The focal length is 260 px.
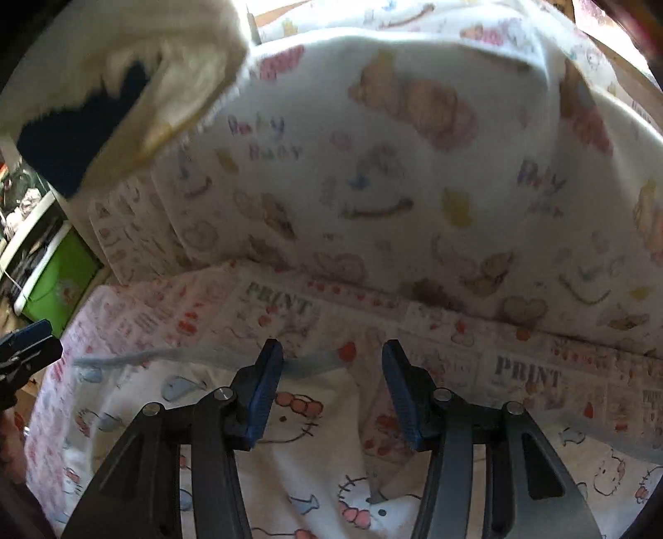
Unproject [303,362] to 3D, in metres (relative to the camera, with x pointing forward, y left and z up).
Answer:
(0.145, 0.017, -0.049)

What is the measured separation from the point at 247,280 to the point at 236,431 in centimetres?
14.8

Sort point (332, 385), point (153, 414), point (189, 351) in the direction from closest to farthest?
1. point (153, 414)
2. point (332, 385)
3. point (189, 351)

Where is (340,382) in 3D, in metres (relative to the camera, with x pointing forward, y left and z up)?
(0.134, -0.005, -0.057)

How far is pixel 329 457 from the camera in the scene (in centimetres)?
10.4

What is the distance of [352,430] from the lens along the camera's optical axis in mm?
115

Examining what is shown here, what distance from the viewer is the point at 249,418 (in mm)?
69

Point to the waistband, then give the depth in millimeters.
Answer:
[307,361], 145 millimeters

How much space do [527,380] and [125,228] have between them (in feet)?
1.371

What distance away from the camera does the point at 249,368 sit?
92mm

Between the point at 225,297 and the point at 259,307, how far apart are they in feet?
0.115

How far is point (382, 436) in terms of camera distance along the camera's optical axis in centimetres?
11.1

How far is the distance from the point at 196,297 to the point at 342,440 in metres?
0.167

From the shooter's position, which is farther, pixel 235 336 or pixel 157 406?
pixel 235 336

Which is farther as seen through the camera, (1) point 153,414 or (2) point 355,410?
(2) point 355,410

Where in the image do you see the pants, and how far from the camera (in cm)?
(298, 419), 12.2 cm

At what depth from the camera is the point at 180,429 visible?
6.0 centimetres

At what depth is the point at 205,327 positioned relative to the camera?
175 mm

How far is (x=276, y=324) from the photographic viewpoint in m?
0.164
